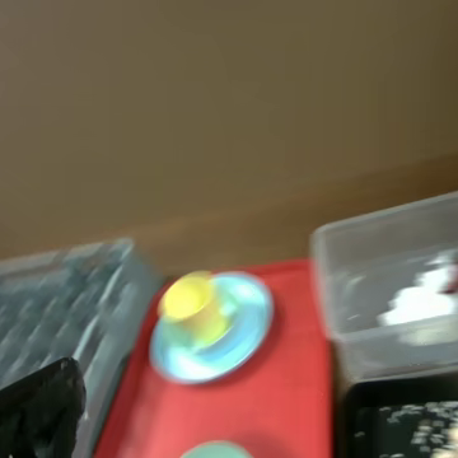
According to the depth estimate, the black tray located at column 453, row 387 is 44 centimetres from the camera.
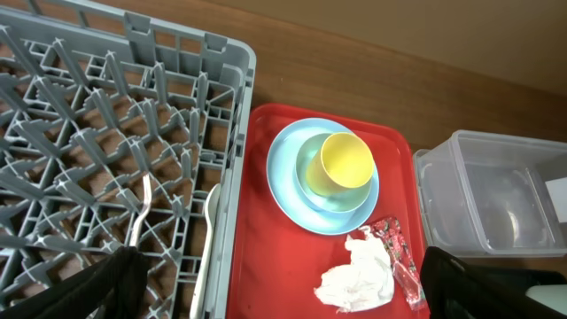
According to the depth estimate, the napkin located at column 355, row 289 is 37 centimetres from the camera.
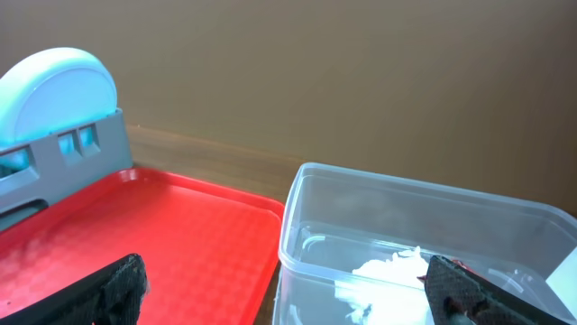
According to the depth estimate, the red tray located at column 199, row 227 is 39 centimetres from the camera.
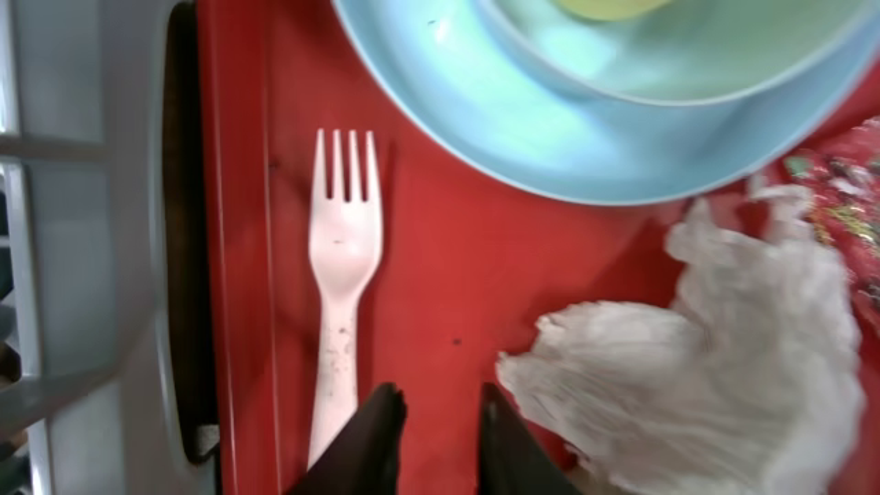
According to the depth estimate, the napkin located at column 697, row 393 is 13 centimetres from the camera.
